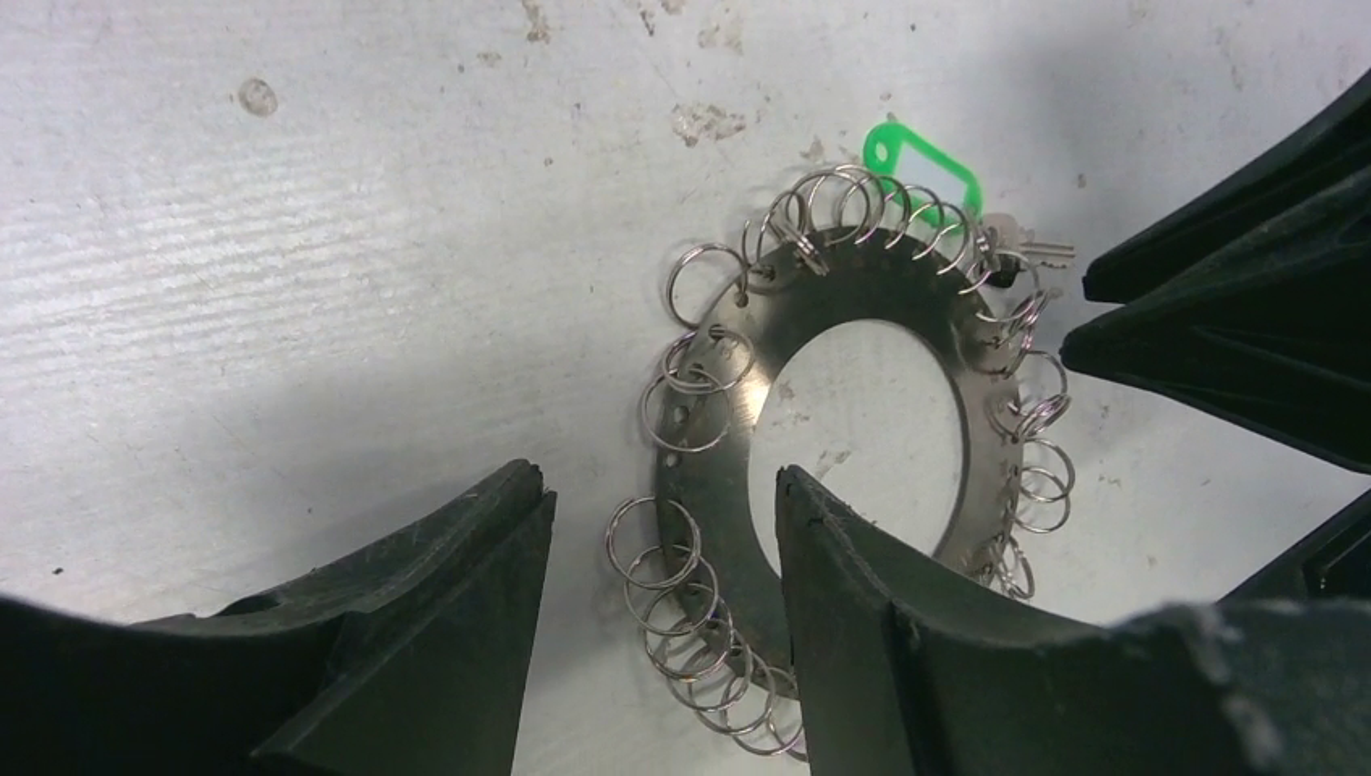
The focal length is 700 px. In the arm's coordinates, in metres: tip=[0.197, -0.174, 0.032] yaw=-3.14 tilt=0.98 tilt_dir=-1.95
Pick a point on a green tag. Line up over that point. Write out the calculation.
Green tag: pixel (901, 154)
Where the gripper would land: (611, 464)
Error right in the picture ≈ 0.093 m
Error up in the picture ≈ 0.091 m
Picture right, in the arm's axes = (cos(yaw), sin(yaw)) = (cos(-3.14), sin(-3.14)) = (-1.000, -0.002)
Picture up, in the arm's axes = (-sin(yaw), cos(yaw)) = (0.002, -1.000)
Move = error right * picture right + error up * picture up = 0.093 * (-1.000, -0.002) + 0.091 * (0.002, -1.000) = (-0.093, -0.091) m
Goal = tip + move = (0.197, -0.174) + (-0.093, -0.091) = (0.104, -0.265) m
Distance to move = sqrt((-0.093)^2 + (-0.091)^2) = 0.130 m
Lined up before moving (within 0.02 m)? 0.130 >= 0.02, so no
